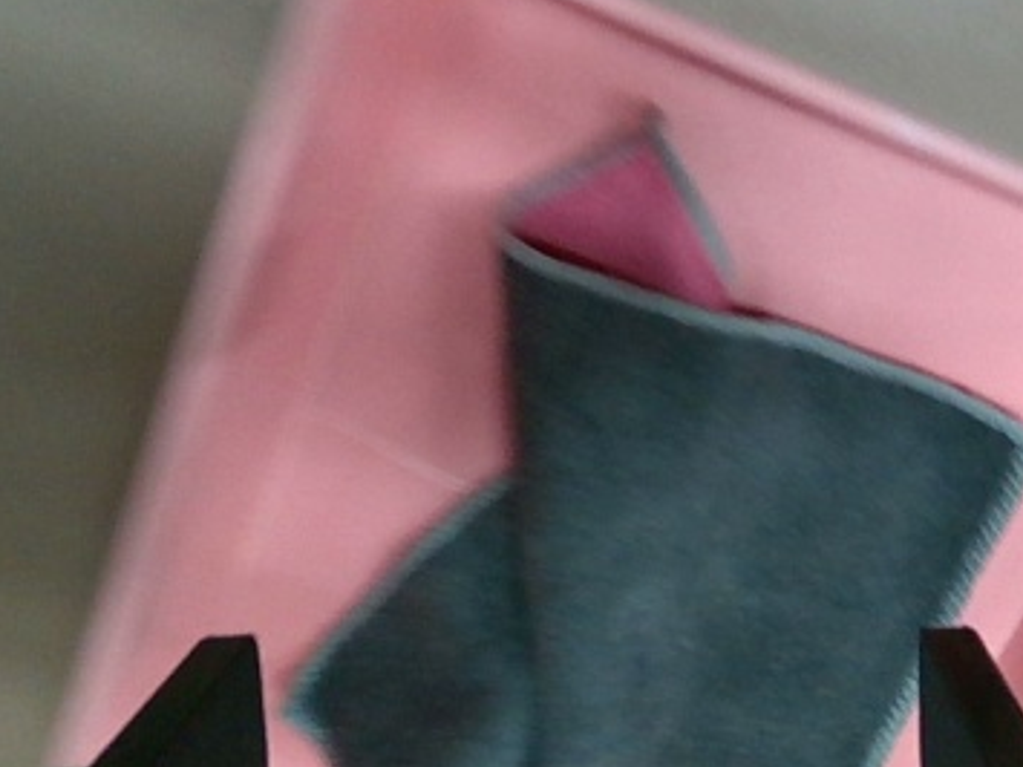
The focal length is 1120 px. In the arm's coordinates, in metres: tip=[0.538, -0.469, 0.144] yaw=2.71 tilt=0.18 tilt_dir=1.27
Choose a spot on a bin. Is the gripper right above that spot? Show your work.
Bin: at (465, 122)
Spot straight below the gripper: (610, 328)
Gap right in the image ≈ -0.036 m
Gap up in the image ≈ 0.052 m
Image right, in the arm's axes = (cos(yaw), sin(yaw)) = (cos(2.71), sin(2.71)) = (-0.908, 0.418)
Image up, in the arm's axes = (-sin(yaw), cos(yaw)) = (-0.418, -0.908)
Move = gap right × image right + gap up × image up = -0.036 × (-0.908, 0.418) + 0.052 × (-0.418, -0.908) = (0.011, -0.062) m
Goal = tip + move = (0.538, -0.469) + (0.011, -0.062) = (0.549, -0.531) m
Length of the move = √(0.011² + (-0.062)²) = 0.063 m
Lined up (within 0.02 m)? 0.063 ≥ 0.02, so no
